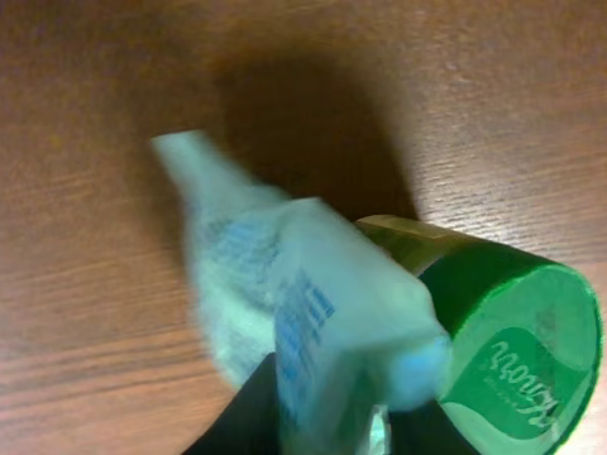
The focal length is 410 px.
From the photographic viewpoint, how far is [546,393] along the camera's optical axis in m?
0.102

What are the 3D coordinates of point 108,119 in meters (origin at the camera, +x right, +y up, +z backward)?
(-0.074, 0.041, -0.160)

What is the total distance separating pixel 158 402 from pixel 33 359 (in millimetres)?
61

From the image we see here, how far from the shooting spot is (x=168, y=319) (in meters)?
0.195

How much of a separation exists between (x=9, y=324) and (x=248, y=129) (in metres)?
0.139

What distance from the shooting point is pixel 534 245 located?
0.193 meters

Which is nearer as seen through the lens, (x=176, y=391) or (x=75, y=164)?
(x=75, y=164)

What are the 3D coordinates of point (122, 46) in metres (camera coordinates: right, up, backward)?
(-0.065, 0.065, -0.151)

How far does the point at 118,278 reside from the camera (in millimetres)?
186

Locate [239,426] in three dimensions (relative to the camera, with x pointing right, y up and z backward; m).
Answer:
(-0.010, -0.030, -0.063)

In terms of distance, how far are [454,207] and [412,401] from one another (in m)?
0.132

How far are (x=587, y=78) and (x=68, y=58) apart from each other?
0.673 ft

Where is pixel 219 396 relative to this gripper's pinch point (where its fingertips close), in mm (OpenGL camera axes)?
(-49, -53, -120)

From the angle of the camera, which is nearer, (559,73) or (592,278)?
(559,73)

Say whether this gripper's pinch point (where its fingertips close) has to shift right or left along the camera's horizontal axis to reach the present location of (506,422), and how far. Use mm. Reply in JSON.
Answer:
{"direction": "right", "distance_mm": 46}

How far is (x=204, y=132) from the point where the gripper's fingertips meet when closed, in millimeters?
109

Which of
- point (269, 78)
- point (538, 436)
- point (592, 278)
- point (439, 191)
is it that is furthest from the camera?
point (592, 278)

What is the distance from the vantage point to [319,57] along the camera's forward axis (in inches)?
6.15

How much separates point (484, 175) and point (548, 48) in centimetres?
5.6

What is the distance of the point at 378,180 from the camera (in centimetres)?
17.6

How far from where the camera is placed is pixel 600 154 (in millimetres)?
179

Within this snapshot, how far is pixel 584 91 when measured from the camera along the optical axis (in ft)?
0.549

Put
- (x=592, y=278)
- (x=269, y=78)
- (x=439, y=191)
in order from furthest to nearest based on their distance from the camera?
(x=592, y=278), (x=439, y=191), (x=269, y=78)

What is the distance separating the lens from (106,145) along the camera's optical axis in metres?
0.164

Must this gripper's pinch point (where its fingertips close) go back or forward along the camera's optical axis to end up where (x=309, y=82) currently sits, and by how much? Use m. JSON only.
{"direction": "forward", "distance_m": 0.065}

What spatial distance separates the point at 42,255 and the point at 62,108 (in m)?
0.064

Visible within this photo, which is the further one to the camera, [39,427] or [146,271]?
[39,427]
